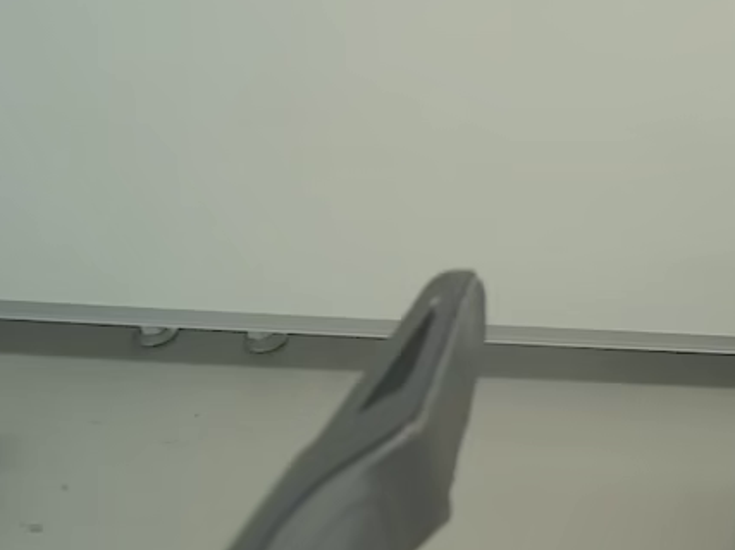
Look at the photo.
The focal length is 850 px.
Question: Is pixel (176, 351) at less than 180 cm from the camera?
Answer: yes

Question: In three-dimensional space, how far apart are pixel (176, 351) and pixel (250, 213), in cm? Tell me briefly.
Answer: I get 21.6 cm.

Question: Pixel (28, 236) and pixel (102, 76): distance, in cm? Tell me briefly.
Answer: It's about 17.4 cm.

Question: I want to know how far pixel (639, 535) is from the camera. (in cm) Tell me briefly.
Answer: Pixel (639, 535) sits about 62.8 cm away.

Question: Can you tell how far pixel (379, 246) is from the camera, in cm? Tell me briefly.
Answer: I'd estimate 70.8 cm.

